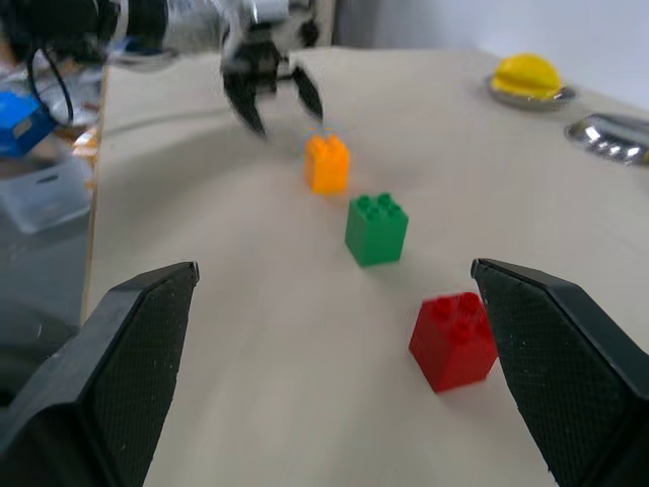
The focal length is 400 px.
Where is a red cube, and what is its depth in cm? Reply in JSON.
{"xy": [455, 340], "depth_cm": 18.7}
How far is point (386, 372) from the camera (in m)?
0.21
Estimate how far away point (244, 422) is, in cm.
18.4
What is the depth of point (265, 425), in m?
0.18
